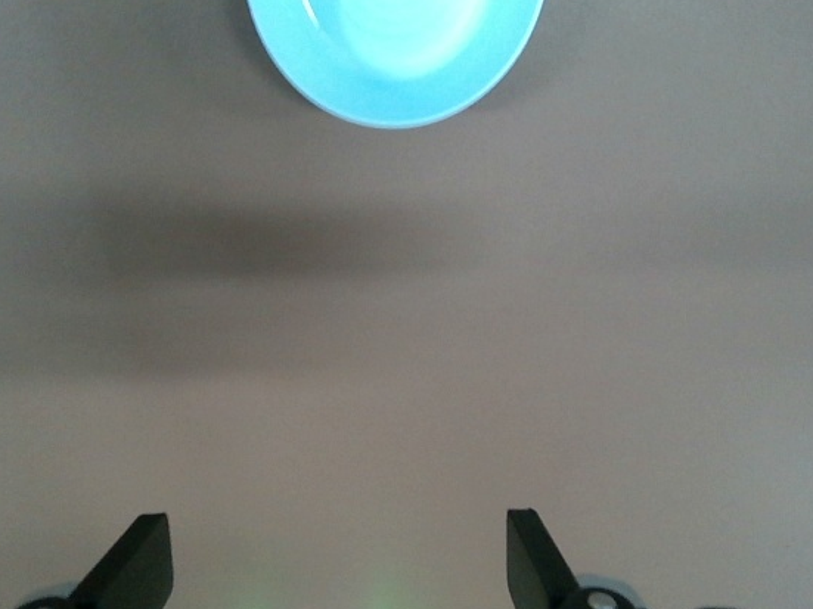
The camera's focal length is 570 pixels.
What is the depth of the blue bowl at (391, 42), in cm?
24.6
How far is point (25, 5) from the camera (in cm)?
26.4
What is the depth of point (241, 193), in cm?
31.1
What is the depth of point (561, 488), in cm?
42.8
